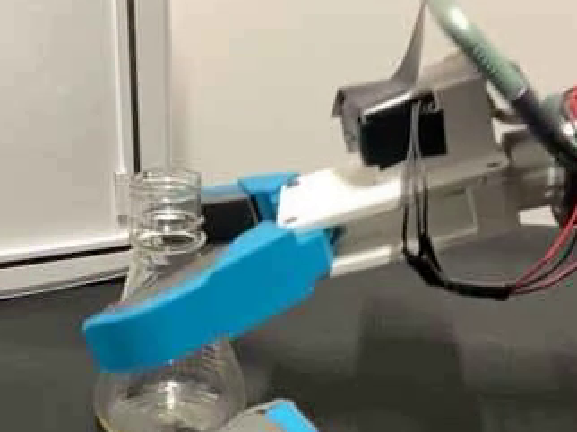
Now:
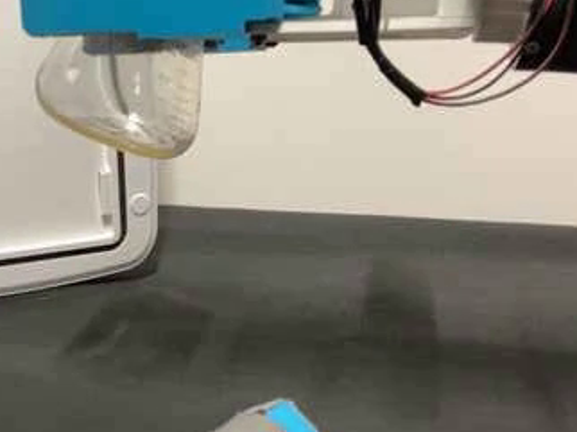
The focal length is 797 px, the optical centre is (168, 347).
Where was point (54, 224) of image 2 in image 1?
[70, 225]
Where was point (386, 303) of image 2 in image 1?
[405, 305]
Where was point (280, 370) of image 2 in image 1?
[298, 372]
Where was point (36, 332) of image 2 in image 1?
[52, 333]
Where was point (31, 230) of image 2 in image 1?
[47, 231]
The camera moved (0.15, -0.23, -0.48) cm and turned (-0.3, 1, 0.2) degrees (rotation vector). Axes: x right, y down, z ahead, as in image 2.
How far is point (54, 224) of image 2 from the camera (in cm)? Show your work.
Match in image 1: (70, 225)
Lens distortion: small
Corrected for the turn = (70, 225) rotated by (0.3, -1, -0.2) degrees = (55, 221)
Parallax in y = 221 - 224 = -3 px, too small to triangulate
Depth ~ 58.7 cm
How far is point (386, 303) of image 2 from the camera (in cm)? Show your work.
Match in image 1: (405, 305)
Lens distortion: small
Corrected for the turn = (405, 305) rotated by (0.3, -1, -0.2) degrees = (390, 300)
Parallax in x = 390 - 386 = 4 px, too small to triangulate
Depth ~ 56.9 cm
